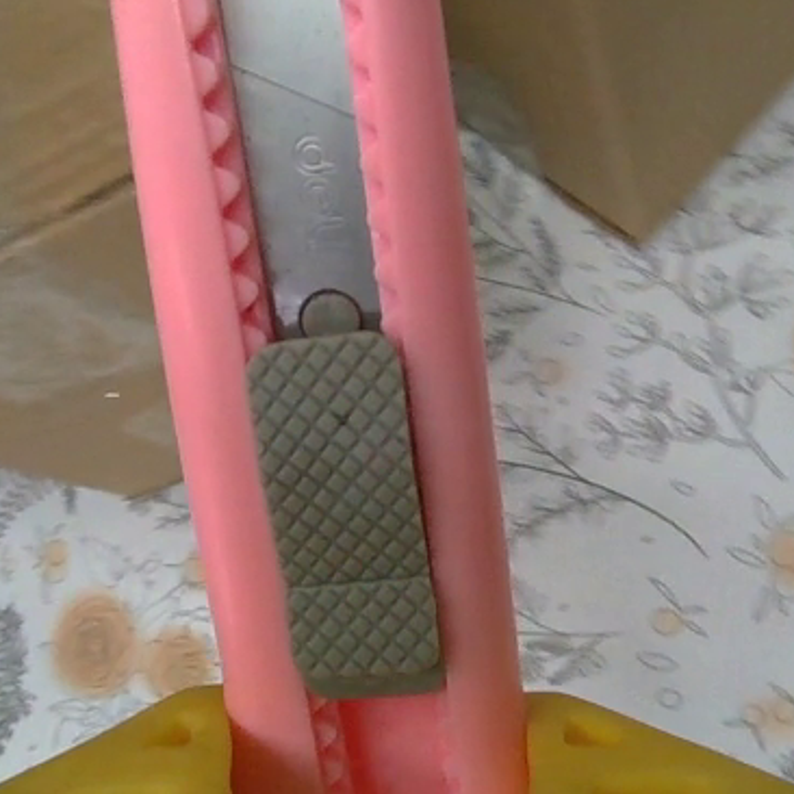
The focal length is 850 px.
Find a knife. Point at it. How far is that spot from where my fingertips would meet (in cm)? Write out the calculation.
Where the fingertips would meet: pixel (379, 738), depth ≈ 9.3 cm
Knife: pixel (322, 330), depth ≈ 7.2 cm
Ahead = object depth - fingertip depth = 7.2 - 9.3 = -2.1 cm
Right of the fingertips ≈ -0.5 cm
Down from the fingertips ≈ -4.3 cm
Distance = √(ahead² + right² + down²) = √((-2.1)² + (-0.5)² + (-4.3)²) = 4.8 cm
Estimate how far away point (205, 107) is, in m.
0.070
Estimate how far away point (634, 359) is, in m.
0.281
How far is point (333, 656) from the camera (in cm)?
7.5
